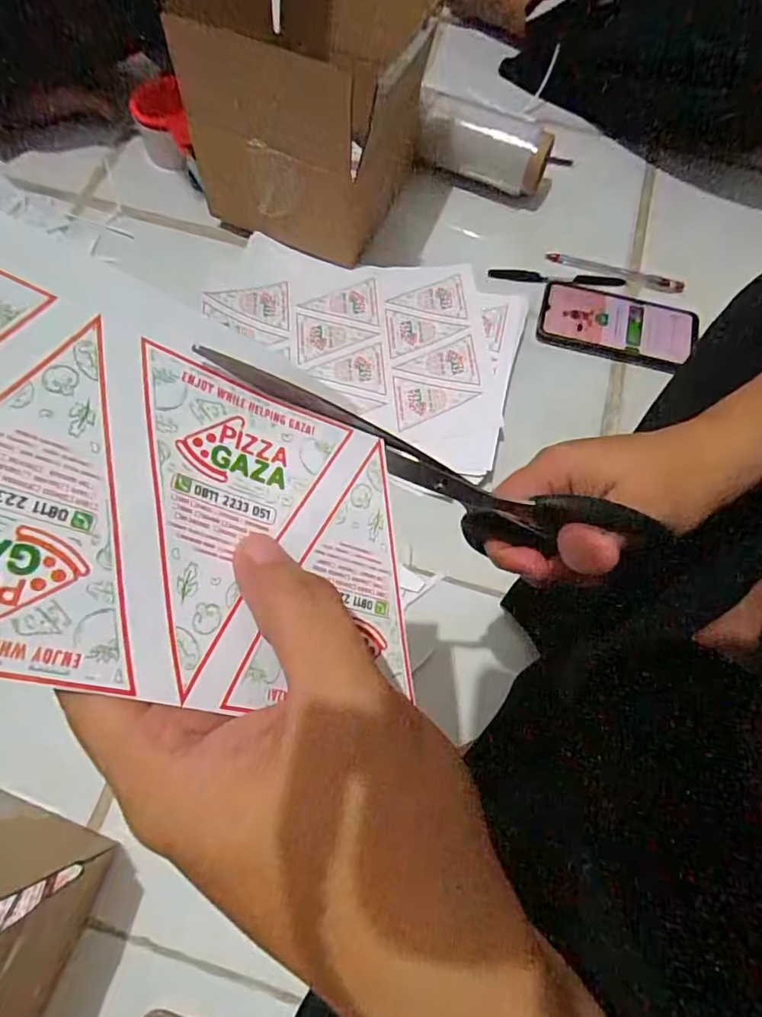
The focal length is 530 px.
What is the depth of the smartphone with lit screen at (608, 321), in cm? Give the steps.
Edges: (540, 308), (693, 347)
Actual span parallel to the image plane ≈ 16.6 cm
Span in the image = √((693 - 540)² + (347 - 308)²) = 158 px
Depth = focal length × actual span / span in the image = 530 × 16.6 / 158 = 55.7 cm
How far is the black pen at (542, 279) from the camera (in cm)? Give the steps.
Edges: (487, 273), (626, 284)
Actual span parallel to the image plane ≈ 15.2 cm
Span in the image = √((626 - 487)² + (284 - 273)²) = 139 px
Depth = focal length × actual span / span in the image = 530 × 15.2 / 139 = 58.0 cm
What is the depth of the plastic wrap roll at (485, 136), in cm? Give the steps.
Edges: (419, 115), (549, 158)
Actual span parallel to the image plane ≈ 15.6 cm
Span in the image = √((549 - 419)² + (158 - 115)²) = 137 px
Depth = focal length × actual span / span in the image = 530 × 15.6 / 137 = 60.4 cm
